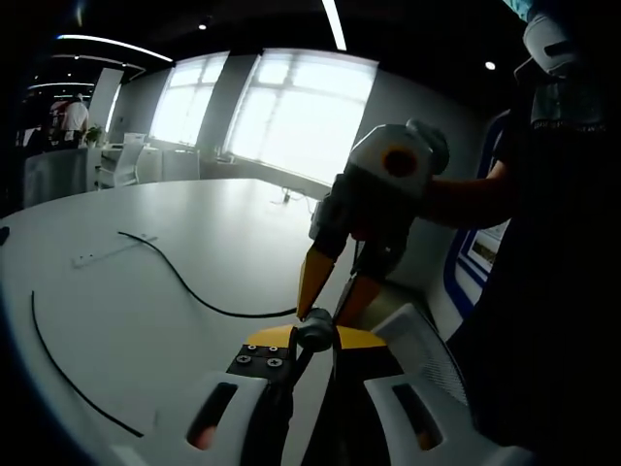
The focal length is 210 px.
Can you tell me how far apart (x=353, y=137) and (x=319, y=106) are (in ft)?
2.026

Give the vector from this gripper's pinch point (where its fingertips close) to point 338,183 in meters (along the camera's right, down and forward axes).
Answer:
(0.019, -0.107, 0.069)

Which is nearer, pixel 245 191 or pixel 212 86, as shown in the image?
pixel 245 191

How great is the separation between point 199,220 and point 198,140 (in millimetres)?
2919

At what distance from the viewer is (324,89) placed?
2.176 meters

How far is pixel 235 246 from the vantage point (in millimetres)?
625

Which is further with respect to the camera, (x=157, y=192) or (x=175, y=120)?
(x=175, y=120)

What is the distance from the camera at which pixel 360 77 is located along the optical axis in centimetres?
200.7

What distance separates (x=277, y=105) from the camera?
2.381m

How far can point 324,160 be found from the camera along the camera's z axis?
95.34 inches

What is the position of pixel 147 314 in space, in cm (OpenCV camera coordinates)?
(-30.3, 14.4, 26.2)

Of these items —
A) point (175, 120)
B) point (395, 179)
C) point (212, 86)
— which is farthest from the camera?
point (175, 120)

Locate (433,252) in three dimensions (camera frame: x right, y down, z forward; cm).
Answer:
(146.8, 21.7, 221.5)

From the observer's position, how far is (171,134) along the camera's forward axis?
2901 mm

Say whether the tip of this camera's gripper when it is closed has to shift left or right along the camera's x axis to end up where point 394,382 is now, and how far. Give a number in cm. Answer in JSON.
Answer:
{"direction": "right", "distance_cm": 2.5}

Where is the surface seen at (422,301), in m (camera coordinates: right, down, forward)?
(1.414, 0.861, 2.304)

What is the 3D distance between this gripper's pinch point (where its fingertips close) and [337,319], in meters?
0.024

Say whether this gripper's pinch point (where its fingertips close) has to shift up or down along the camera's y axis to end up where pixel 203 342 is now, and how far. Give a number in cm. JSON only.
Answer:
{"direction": "down", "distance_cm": 12.2}

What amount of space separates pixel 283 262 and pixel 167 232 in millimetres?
400

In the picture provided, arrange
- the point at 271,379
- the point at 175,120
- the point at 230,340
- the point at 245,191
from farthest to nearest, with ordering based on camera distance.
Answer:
1. the point at 175,120
2. the point at 245,191
3. the point at 230,340
4. the point at 271,379

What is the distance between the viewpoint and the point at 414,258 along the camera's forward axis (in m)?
2.315

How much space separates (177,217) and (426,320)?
2.686 ft

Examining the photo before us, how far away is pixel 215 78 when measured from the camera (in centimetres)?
245.2

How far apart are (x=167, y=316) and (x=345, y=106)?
2.661 meters

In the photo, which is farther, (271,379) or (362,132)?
(362,132)

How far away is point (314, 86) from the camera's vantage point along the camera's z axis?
7.193 feet

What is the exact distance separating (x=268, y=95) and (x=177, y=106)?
2139mm
